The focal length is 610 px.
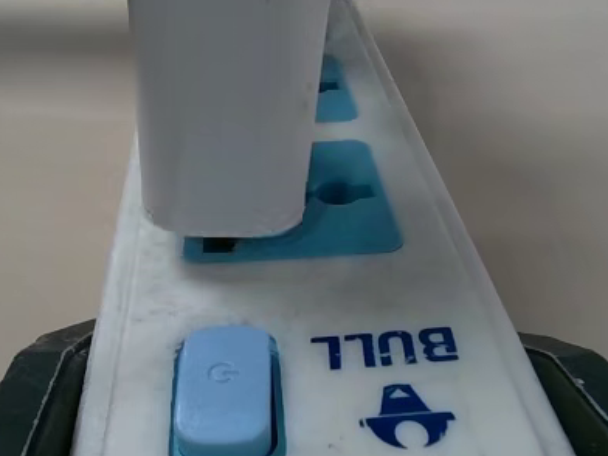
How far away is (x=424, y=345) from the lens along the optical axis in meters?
0.075

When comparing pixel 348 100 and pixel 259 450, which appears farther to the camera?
pixel 348 100

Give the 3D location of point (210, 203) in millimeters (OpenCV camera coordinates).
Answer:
(-12, -3, 78)

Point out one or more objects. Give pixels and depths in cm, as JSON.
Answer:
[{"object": "long white plastic power strip", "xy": [340, 421], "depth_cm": 6.7}]

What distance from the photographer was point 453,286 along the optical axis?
83mm

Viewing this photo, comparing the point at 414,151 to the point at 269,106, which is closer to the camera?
the point at 269,106

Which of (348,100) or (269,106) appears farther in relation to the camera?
(348,100)

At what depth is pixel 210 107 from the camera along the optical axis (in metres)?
0.071

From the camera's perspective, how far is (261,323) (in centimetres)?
7.8

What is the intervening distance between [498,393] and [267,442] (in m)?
0.027

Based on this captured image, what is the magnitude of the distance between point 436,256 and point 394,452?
0.032 meters

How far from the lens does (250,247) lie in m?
0.089

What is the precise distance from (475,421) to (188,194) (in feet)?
0.140

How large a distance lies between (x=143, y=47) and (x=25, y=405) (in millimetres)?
42

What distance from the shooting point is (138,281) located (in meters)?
0.084

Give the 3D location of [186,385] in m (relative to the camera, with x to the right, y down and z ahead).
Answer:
(-0.013, 0.018, 0.066)

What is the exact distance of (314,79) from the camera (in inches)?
2.93

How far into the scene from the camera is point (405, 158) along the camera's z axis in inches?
4.35
